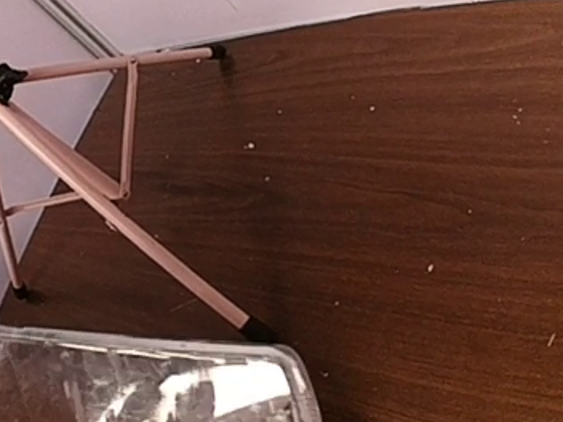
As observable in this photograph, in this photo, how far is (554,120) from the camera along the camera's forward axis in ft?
1.292

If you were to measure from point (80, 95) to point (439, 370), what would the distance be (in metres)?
0.744

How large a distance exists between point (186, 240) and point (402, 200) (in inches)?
9.13

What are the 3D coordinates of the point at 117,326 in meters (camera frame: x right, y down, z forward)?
(-0.172, 0.123, 0.548)

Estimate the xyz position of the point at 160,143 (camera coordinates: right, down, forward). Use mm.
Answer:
(-151, -84, 666)

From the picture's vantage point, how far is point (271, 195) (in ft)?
1.709

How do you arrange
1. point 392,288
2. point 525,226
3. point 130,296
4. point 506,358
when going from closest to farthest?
1. point 506,358
2. point 525,226
3. point 392,288
4. point 130,296

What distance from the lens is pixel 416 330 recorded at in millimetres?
380

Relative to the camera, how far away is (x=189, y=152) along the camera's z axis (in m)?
0.625

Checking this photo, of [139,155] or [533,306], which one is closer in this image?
[533,306]

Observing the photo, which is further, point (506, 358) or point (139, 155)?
point (139, 155)

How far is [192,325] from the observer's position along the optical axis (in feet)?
1.623

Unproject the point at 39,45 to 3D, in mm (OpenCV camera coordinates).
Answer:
(-395, -262, 794)

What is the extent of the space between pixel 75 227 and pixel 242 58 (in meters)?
0.308

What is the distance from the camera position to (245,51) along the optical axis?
0.666 meters

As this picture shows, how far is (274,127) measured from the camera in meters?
0.566

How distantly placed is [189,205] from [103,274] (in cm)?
13.5

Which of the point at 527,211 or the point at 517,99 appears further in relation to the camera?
the point at 517,99

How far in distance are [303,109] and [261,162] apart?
0.230ft

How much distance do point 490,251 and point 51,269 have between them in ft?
1.773

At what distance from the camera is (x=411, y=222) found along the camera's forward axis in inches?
16.69

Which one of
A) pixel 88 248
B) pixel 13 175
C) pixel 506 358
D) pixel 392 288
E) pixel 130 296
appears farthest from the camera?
pixel 13 175

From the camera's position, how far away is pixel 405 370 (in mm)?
369
